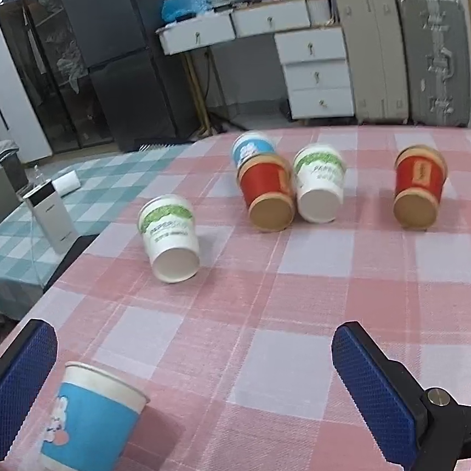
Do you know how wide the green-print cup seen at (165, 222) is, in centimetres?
5.8 cm

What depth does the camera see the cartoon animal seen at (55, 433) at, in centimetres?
18.9 cm

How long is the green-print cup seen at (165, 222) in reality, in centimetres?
10.1 cm

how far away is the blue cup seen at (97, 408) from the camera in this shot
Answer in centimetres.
20.0 cm

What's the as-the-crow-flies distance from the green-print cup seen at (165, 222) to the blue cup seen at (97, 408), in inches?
8.5 in

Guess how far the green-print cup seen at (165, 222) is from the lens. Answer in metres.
0.370 m

